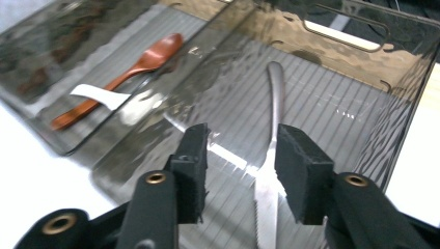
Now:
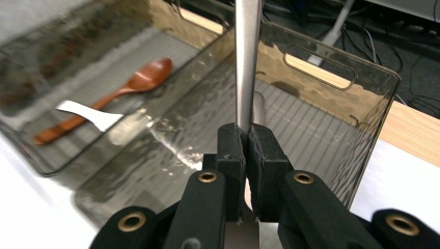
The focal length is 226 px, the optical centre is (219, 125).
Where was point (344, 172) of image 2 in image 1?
[378, 140]
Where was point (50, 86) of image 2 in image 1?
[62, 72]
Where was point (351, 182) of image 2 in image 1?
[389, 149]
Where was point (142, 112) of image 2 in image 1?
[153, 89]
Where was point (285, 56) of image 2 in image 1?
[305, 21]
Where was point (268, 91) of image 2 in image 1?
[286, 61]
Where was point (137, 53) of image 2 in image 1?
[146, 31]
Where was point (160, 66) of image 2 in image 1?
[170, 43]
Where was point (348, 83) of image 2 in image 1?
[379, 43]
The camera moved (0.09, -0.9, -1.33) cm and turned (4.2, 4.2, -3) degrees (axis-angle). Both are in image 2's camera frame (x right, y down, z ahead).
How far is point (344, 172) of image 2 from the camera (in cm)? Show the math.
In image 1: (378, 140)
Lens distortion: small
Corrected for the turn = (378, 140) rotated by (-4.2, -4.2, 3) degrees = (354, 163)
Parallax in x = 354 − 344 = 10 px
Pixels from centre = 354 − 219 = 135 px
Depth = (focal length × move right − pixels from centre × move ahead) / parallax = (226 × 0.09 − 135 × (-1.33)) / 10 = (20.34 − (-179.55)) / 10 = 199.89 / 10 = 20.0 cm
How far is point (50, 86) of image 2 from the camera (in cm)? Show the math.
In image 1: (62, 72)
Lens distortion: small
Corrected for the turn = (62, 72) rotated by (-4.2, -4.2, 3) degrees = (42, 78)
Parallax in x = 42 − 50 = -8 px, too small to triangulate
Depth by eye ≈ 28.9 cm
